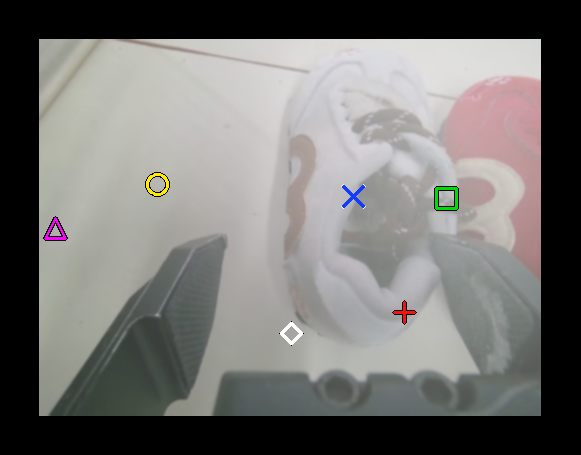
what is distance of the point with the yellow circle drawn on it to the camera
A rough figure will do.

0.16 meters

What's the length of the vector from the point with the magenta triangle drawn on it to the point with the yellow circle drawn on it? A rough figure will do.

0.05 meters

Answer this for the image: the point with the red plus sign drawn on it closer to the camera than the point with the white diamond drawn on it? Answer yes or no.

yes

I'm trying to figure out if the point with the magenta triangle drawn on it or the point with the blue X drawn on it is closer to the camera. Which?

the point with the blue X drawn on it

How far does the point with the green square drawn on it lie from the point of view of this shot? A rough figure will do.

0.10 meters

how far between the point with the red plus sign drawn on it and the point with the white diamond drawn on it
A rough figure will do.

0.06 meters

